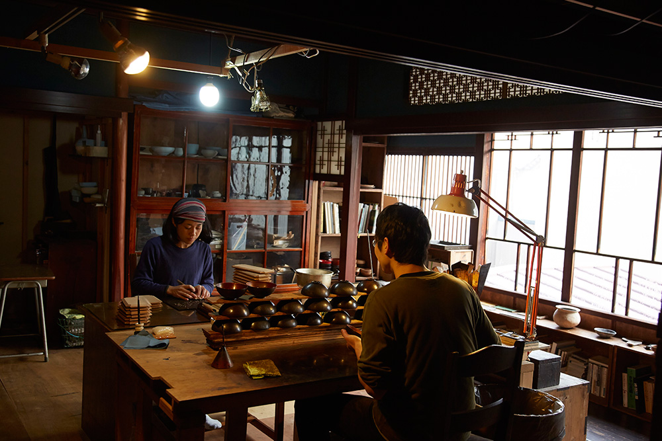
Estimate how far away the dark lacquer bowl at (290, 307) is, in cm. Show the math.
Edge pixels: (277, 307), (303, 307)
Physical span ≈ 13.8 cm
Span in the image = 303 - 277 = 26 px
Focal length ≈ 560 px
Depth = focal length × physical span / span in the image = 560 × 13.8 / 26 = 297.2 cm
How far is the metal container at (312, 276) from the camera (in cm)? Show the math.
Edge pixels: (295, 278), (331, 277)
Physical span ≈ 24.4 cm
Span in the image = √((331 - 295)² + (278 - 277)²) = 36 px
Depth = focal length × physical span / span in the image = 560 × 24.4 / 36 = 379.6 cm
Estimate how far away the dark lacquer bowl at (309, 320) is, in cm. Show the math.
Edge pixels: (295, 319), (322, 319)
Physical span ≈ 14.2 cm
Span in the image = 322 - 295 = 27 px
Depth = focal length × physical span / span in the image = 560 × 14.2 / 27 = 294.5 cm
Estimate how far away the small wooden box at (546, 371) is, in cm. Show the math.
Edge pixels: (540, 350), (540, 388)
Physical span ≈ 21.2 cm
Span in the image = 388 - 350 = 38 px
Depth = focal length × physical span / span in the image = 560 × 21.2 / 38 = 312.4 cm
